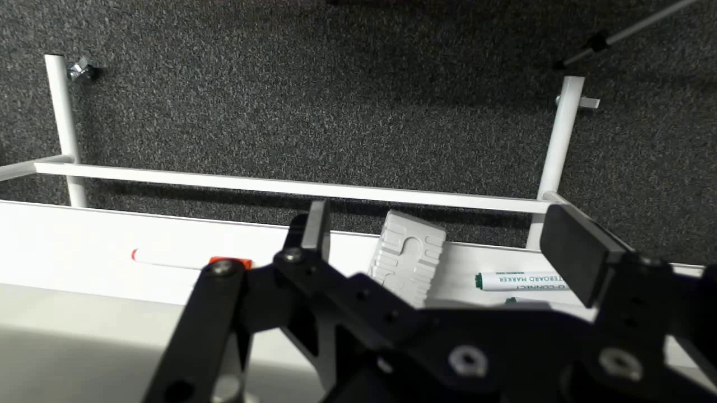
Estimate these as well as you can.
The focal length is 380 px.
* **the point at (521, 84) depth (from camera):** 0.948 metres.
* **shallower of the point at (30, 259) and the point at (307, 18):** The point at (30, 259).
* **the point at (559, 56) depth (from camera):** 0.920 metres.
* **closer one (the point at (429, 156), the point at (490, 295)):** The point at (490, 295).
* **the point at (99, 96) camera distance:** 1.107 metres.
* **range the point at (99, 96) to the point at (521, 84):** 1.157 metres.
